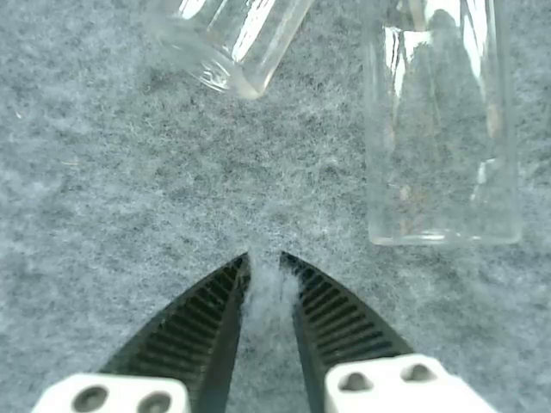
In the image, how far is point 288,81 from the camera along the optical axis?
0.452 feet

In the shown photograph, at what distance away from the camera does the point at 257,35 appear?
13.9 centimetres

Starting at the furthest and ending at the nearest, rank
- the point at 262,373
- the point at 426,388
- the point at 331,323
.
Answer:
the point at 262,373
the point at 331,323
the point at 426,388

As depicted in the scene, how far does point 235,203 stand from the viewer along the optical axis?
0.135m

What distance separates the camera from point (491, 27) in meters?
0.139

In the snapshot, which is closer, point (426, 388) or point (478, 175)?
point (426, 388)

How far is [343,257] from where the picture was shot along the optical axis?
0.440 feet

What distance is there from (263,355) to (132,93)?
4.00 inches

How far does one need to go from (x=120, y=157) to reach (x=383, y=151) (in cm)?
9.2

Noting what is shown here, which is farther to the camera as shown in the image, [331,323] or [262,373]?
[262,373]

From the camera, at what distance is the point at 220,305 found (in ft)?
0.343

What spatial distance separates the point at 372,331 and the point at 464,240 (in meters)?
0.060

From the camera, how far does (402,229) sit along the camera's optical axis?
13.4 centimetres

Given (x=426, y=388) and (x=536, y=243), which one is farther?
(x=536, y=243)

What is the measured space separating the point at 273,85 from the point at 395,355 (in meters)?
0.095

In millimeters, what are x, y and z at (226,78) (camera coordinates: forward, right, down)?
(138, -17, -45)

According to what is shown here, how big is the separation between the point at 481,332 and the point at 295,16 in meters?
0.127

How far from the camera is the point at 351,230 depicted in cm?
13.5

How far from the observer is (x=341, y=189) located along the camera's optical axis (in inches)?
5.34

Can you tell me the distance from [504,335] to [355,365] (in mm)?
81

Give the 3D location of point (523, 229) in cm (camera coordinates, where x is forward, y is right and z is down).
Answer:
(13.4, 8.5, 0.8)

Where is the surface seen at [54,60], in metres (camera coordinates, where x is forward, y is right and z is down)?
(0.138, -0.078, -0.051)

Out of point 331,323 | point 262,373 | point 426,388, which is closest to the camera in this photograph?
point 426,388
